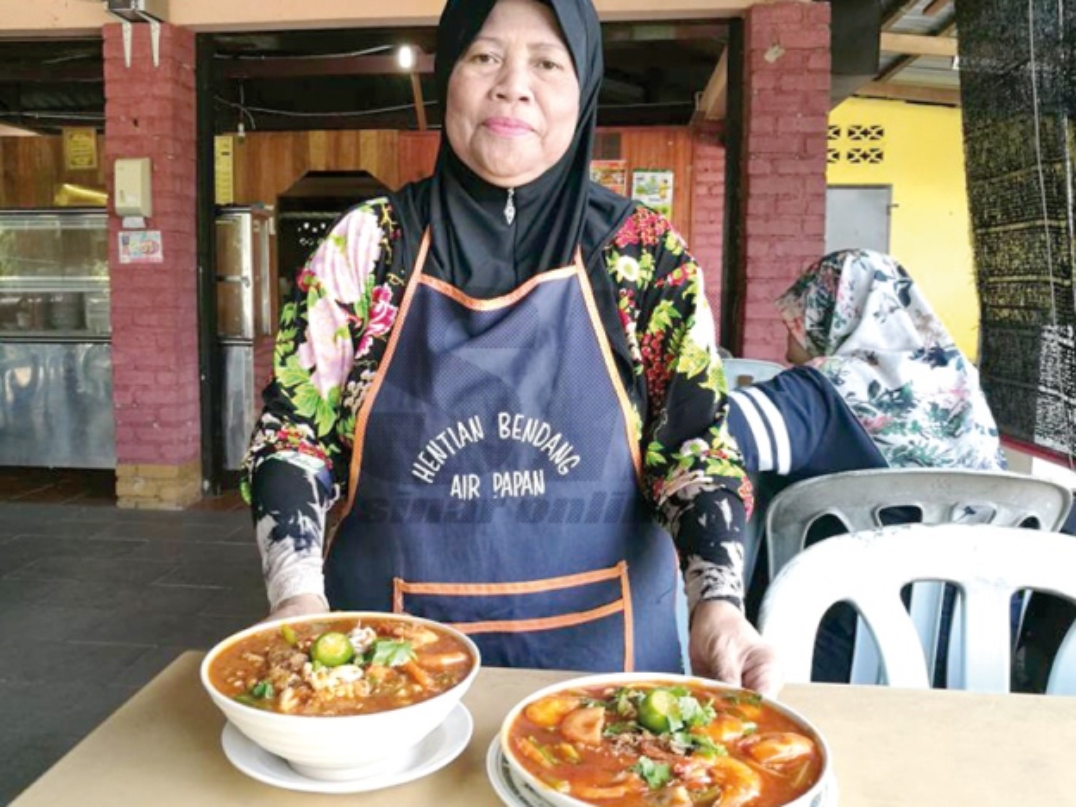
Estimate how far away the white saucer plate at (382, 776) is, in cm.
83.9
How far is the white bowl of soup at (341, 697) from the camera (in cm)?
84.1
